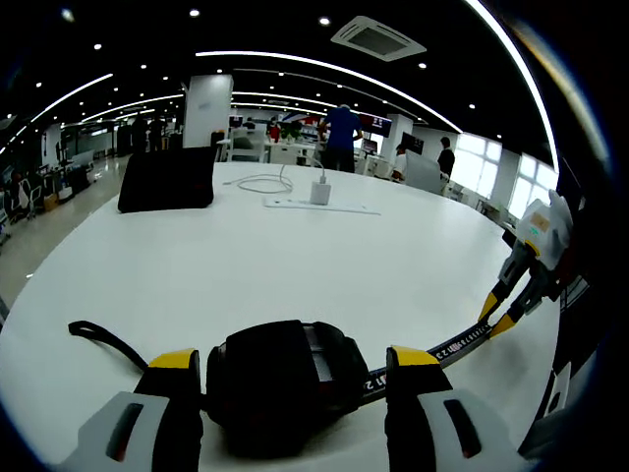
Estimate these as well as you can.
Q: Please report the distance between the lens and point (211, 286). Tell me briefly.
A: Seen from the camera, point (211, 286) lies at a depth of 21.2 cm.
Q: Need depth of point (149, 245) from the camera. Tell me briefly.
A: The estimated depth of point (149, 245) from the camera is 25.5 cm.
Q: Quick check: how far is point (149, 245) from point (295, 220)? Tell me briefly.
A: The direct distance between point (149, 245) and point (295, 220) works out to 25.9 cm.
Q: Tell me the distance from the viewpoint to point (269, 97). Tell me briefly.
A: Point (269, 97) lies at roughly 514.8 cm from the camera.
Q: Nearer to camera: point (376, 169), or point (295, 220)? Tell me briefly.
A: In the comparison between point (376, 169) and point (295, 220), the closer to the camera is point (295, 220).
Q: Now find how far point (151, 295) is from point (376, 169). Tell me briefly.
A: From point (376, 169) to point (151, 295) it is 520.4 cm.
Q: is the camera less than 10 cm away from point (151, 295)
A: no
